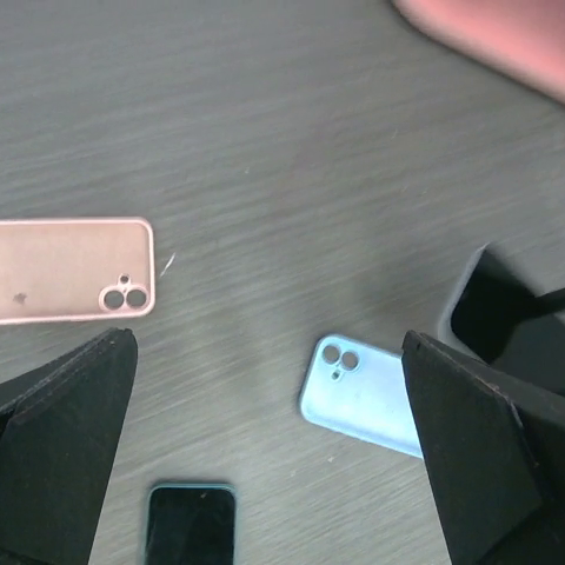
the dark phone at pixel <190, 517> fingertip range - 26.6 centimetres
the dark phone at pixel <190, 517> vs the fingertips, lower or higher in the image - lower
